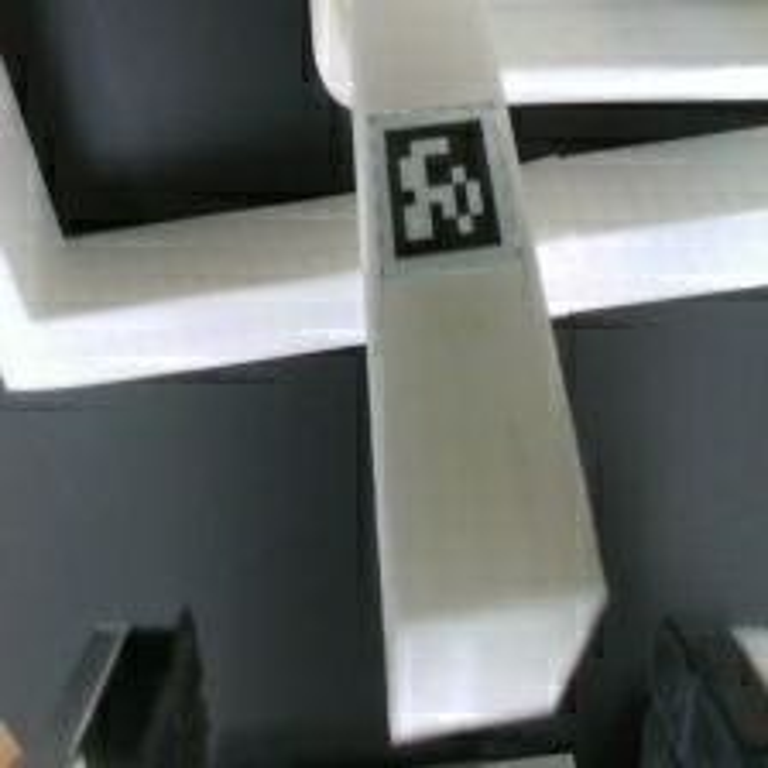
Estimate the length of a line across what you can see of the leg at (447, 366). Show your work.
True size ≈ 3.2 cm
Opposite edges: (366, 372), (558, 360)
Apparent size = √((558 − 366)² + (372 − 360)²) = 192 px
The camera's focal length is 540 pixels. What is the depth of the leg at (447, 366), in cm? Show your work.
Distance = focal length × true size ÷ apparent size = 540 × 3.2 ÷ 192 = 9.0 cm
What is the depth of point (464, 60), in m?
0.120
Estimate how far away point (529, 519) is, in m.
0.082
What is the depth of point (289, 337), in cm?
21.2
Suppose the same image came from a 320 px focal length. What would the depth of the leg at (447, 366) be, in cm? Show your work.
Distance = focal length × true size ÷ apparent size = 320 × 3.2 ÷ 192 = 5.3 cm
